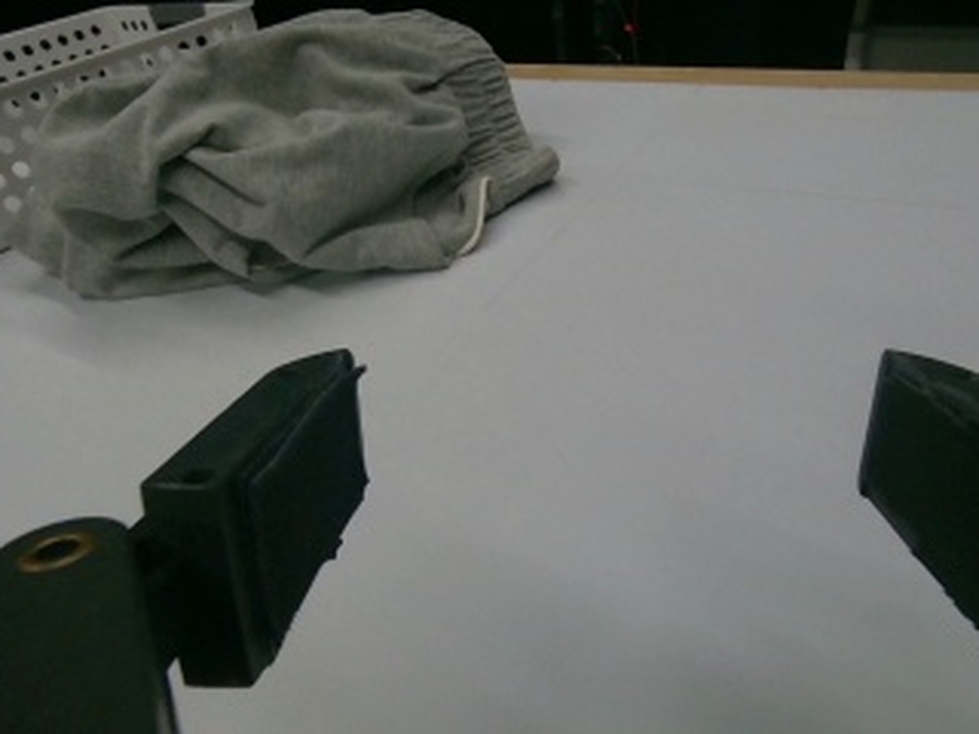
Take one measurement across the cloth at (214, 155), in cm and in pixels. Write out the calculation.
True size ~ 23.1 cm
Edge pixels: (35, 172), (522, 126)
Size in the image = sqrt((522 - 35)**2 + (172 - 126)**2) = 489 px
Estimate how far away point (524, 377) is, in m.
0.245
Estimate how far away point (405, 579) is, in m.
0.185
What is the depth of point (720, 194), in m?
0.336
